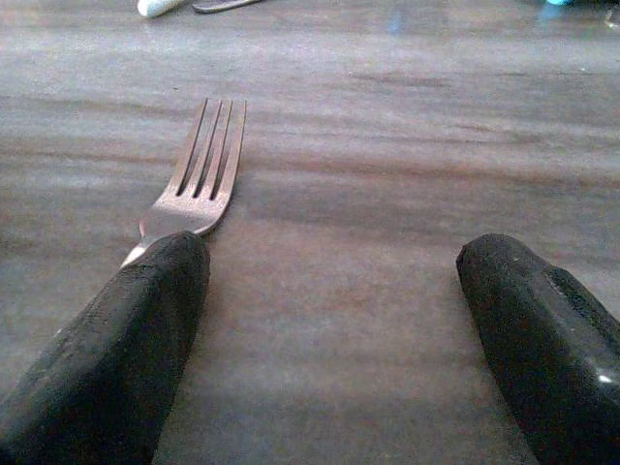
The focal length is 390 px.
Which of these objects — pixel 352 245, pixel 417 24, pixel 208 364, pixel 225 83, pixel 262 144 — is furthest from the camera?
pixel 417 24

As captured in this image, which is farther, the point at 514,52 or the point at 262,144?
the point at 514,52

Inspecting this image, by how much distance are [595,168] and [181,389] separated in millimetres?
155

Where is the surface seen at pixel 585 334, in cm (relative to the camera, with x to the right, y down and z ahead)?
(4.4, 1.7, 6.0)

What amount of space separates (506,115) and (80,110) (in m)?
0.19

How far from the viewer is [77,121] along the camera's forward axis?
0.17 m

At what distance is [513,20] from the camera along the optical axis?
9.57 inches

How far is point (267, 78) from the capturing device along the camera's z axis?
194mm

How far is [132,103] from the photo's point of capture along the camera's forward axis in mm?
177

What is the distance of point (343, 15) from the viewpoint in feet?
0.84

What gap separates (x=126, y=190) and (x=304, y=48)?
5.37 inches

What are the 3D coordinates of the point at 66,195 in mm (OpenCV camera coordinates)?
(-83, -11, 132)

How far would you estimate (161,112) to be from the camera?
0.17 m

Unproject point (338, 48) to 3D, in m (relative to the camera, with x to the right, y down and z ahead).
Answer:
(0.017, -0.100, 0.218)

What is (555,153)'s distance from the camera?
0.482 feet

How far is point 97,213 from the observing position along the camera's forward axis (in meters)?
0.13

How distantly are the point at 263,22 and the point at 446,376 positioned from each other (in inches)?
9.40

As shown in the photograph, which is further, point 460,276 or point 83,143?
point 83,143

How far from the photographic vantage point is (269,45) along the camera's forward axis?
0.734 feet

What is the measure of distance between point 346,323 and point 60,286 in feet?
0.26

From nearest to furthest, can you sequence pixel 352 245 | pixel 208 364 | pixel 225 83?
1. pixel 208 364
2. pixel 352 245
3. pixel 225 83

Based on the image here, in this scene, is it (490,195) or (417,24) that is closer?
(490,195)

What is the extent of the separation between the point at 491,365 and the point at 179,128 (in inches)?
5.52
